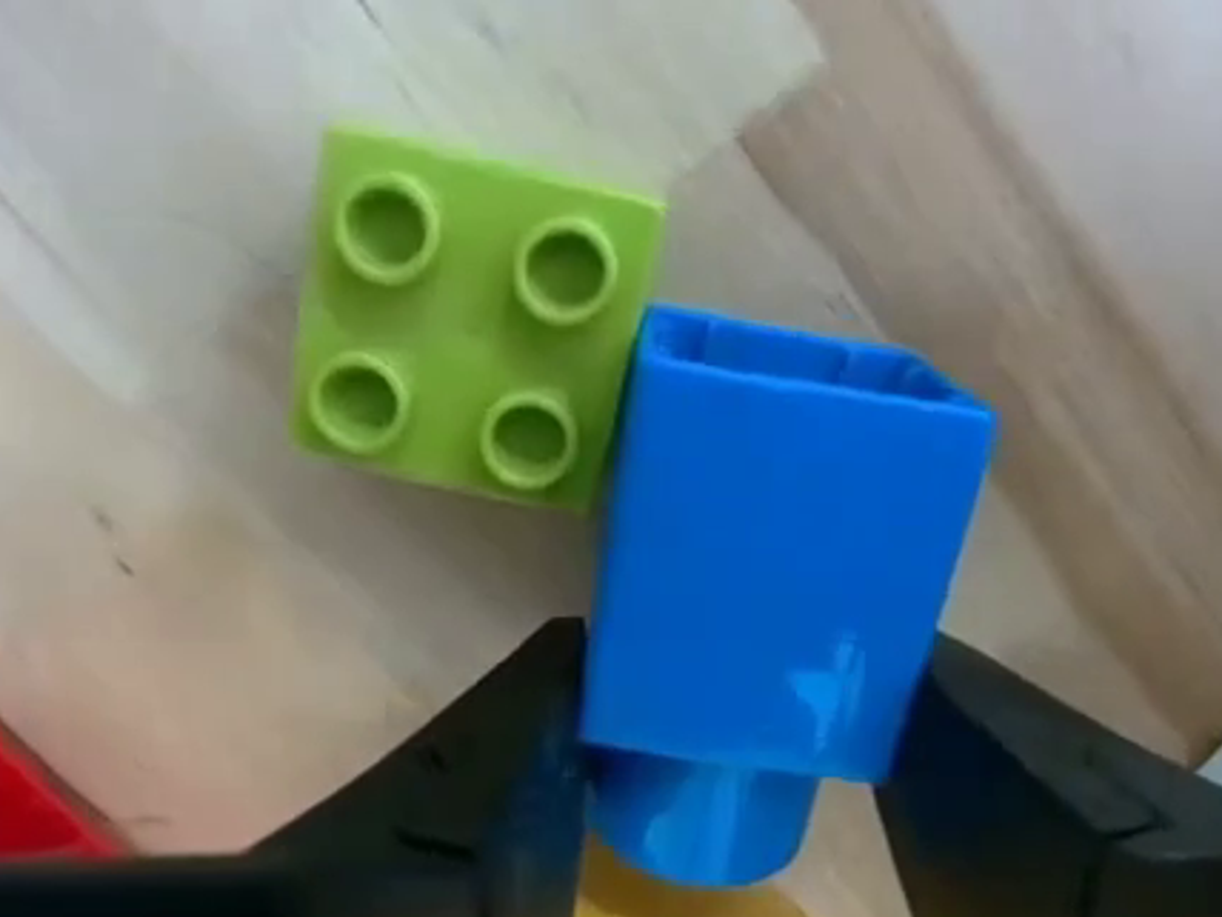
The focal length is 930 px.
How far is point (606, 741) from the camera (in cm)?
8.9
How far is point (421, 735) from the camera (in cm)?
7.5
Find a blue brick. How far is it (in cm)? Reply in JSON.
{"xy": [803, 458], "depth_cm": 8.2}
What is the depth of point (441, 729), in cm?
7.6
